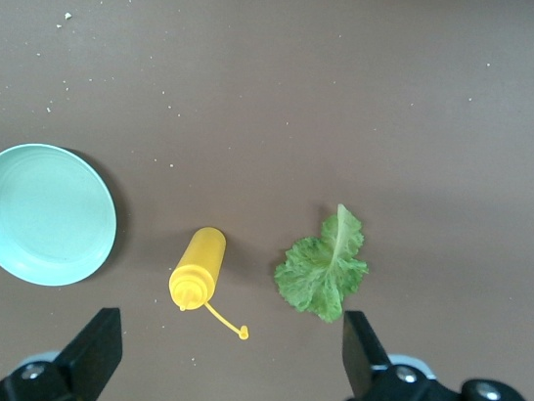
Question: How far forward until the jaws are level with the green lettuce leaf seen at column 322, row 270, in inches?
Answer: Approximately 13.0 in

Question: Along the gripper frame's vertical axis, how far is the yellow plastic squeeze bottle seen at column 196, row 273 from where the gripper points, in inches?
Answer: 2.3 in down

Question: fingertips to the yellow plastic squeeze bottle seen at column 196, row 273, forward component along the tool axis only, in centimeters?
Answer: Approximately 21.4 cm

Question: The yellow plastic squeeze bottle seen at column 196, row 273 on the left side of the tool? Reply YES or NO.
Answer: YES

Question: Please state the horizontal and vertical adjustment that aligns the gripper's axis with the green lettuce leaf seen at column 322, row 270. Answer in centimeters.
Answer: 9.6 cm right, 9.8 cm down

